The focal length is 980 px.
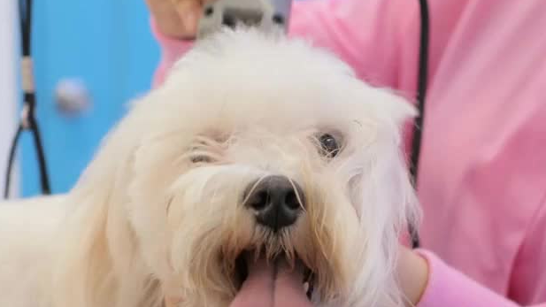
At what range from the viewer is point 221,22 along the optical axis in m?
0.67

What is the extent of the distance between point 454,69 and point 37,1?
1.25 meters

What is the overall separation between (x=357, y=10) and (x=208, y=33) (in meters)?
0.42

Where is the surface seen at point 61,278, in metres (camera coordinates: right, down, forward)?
(-0.16, 0.09, 0.73)

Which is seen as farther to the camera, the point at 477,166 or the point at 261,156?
the point at 477,166

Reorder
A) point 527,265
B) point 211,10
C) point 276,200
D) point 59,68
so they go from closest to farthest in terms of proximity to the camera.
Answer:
point 276,200, point 211,10, point 527,265, point 59,68

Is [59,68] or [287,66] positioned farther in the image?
[59,68]

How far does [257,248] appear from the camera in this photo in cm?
58

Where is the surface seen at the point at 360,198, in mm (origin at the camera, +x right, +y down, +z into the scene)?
(56, 29, 627)

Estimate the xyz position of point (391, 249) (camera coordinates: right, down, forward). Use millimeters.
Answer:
(80, 64, 663)

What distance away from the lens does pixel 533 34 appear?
0.95 m

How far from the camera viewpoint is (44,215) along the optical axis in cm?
82

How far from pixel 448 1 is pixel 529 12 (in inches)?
3.8

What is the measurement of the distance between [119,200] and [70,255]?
7cm

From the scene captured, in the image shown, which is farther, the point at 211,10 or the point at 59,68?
the point at 59,68

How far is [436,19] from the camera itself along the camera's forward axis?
1.02 meters

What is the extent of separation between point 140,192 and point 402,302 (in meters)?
0.20

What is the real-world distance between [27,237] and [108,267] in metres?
0.12

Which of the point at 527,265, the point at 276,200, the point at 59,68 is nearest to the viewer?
the point at 276,200

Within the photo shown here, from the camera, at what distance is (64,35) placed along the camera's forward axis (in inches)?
80.8

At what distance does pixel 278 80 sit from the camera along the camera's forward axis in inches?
24.9

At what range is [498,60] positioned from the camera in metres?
0.95

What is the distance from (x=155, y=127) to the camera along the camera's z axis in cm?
65
